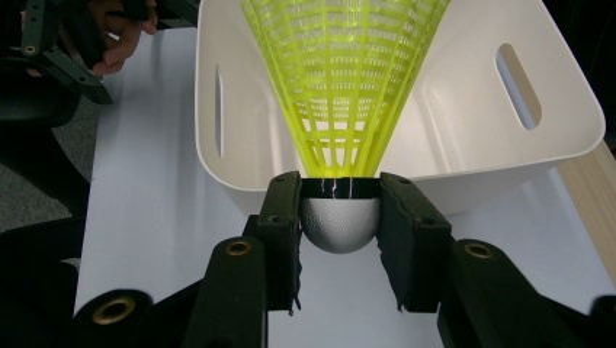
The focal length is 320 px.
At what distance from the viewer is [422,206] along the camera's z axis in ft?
0.261

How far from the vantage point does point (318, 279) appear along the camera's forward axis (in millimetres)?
300

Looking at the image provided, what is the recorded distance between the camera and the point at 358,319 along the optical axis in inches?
11.30

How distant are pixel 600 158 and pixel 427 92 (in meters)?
0.230

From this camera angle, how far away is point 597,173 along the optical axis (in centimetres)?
37.6

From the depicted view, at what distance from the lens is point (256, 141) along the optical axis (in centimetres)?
33.6

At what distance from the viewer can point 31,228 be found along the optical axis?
48.1cm

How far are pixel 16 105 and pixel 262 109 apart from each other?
0.225 metres

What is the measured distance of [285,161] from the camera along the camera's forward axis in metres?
0.338

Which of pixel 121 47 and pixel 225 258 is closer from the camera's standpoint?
pixel 225 258

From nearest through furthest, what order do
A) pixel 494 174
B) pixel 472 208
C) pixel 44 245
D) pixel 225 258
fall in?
pixel 225 258 < pixel 494 174 < pixel 472 208 < pixel 44 245

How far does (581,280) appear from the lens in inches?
12.03

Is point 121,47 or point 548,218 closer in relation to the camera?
point 121,47

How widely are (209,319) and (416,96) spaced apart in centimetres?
37.5

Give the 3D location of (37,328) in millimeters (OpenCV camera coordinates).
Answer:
(-298, 171, 346)

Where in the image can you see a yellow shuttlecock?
(342, 80)

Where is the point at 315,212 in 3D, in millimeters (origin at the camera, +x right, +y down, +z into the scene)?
(2, 11, 92)

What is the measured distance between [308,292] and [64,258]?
0.383 meters
